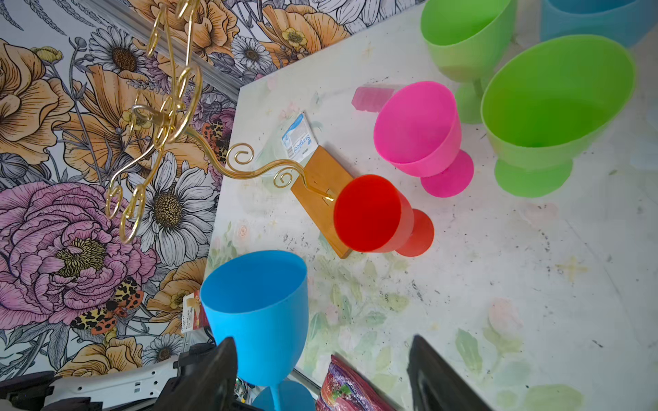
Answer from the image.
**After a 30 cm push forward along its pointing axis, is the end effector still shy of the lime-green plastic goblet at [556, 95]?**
no

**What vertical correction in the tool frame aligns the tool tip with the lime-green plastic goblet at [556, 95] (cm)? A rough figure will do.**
up 9 cm

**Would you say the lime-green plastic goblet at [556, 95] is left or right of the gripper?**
right

